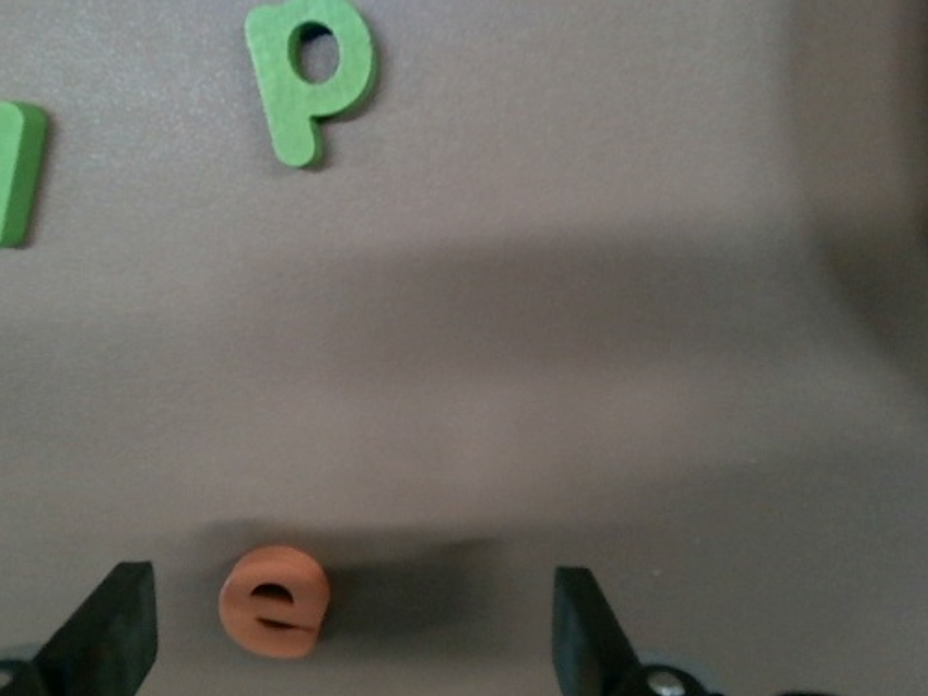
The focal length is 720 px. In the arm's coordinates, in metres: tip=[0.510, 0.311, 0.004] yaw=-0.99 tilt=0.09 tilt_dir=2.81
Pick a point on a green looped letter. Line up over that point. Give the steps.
Green looped letter: pixel (299, 102)
Where the gripper would land: (366, 565)
Gap right in the picture ≈ -0.011 m
Gap up in the picture ≈ 0.108 m
Picture right, in the arm's axes = (cos(yaw), sin(yaw)) = (cos(-0.99), sin(-0.99)) = (0.549, -0.836)
Picture up, in the arm's axes = (-sin(yaw), cos(yaw)) = (0.836, 0.549)
Move = gap right × picture right + gap up × picture up = -0.011 × (0.549, -0.836) + 0.108 × (0.836, 0.549) = (0.084, 0.068) m
Goal = tip + move = (0.510, 0.311) + (0.084, 0.068) = (0.594, 0.379) m
Length of the move = √(0.084² + 0.068²) = 0.108 m
Lined up before moving (within 0.02 m)? 0.108 ≥ 0.02, so no
